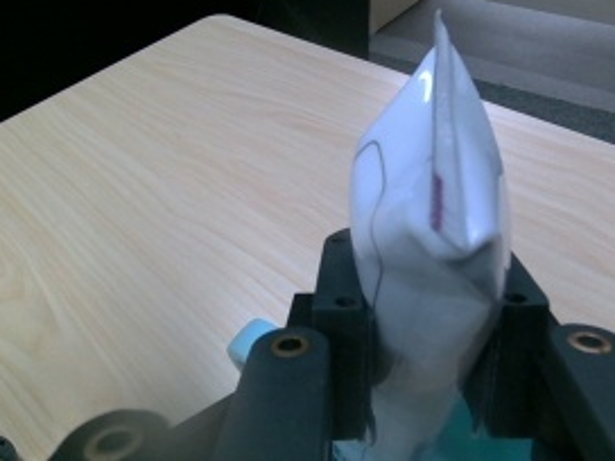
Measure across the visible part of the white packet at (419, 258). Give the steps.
True size ≈ 2.4 cm
Opposite edges: (356, 255), (507, 264)
Size in the image = √((507 - 356)² + (264 - 255)²) = 151 px
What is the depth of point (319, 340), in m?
0.073
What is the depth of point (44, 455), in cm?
25.0
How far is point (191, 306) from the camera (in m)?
0.304
